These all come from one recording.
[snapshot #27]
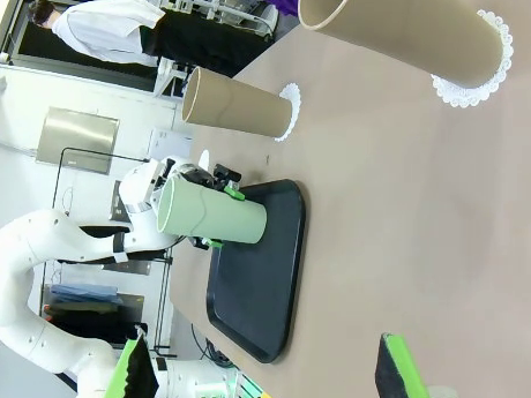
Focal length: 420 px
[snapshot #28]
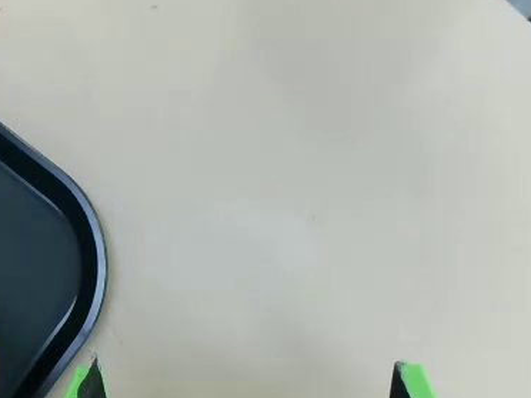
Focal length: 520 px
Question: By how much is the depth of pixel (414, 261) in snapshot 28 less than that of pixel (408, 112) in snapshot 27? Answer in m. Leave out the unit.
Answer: 0.133

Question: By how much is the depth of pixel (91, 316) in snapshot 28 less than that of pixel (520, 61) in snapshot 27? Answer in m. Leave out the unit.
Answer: 0.056

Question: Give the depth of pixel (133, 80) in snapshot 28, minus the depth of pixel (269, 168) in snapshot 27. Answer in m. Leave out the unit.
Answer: -0.425

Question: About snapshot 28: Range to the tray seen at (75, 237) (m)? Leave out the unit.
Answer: 0.236

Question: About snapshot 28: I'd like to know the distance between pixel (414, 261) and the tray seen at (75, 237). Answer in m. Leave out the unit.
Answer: 0.176

